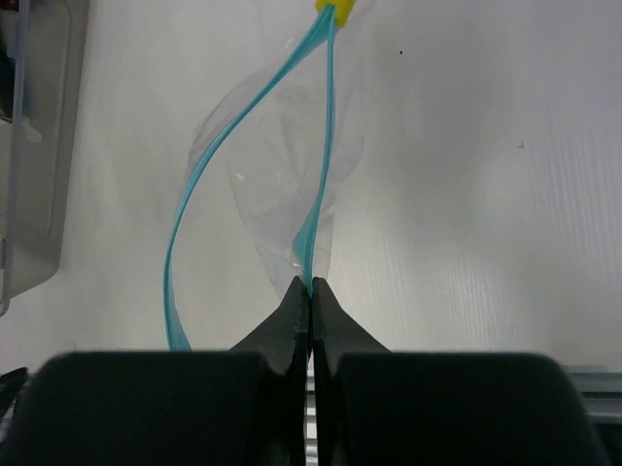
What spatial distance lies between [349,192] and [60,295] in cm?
43.2

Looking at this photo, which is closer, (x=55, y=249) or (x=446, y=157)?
(x=446, y=157)

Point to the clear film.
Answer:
(273, 194)

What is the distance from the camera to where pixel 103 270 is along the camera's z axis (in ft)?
1.56

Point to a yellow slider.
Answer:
[340, 8]

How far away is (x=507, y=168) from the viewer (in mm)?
298

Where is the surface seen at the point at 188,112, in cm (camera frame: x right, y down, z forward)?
(-12.9, -12.7, 38.5)

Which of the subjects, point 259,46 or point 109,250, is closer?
point 259,46

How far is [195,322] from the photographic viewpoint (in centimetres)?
44.2

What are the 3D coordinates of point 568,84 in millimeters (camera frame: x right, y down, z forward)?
(184, -111, 273)

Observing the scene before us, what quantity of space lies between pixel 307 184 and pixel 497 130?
165mm

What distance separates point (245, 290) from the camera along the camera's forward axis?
1.340 feet

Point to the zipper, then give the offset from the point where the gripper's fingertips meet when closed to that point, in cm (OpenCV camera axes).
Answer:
(328,127), offset (1.4, -11.6, 18.5)

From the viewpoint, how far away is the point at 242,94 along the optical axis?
359 millimetres

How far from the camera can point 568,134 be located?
11.01 inches

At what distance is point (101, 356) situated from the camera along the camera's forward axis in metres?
0.04

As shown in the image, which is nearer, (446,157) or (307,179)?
(446,157)

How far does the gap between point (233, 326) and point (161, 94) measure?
0.26 m

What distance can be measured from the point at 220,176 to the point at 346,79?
0.16 metres

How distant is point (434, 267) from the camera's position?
0.33 m
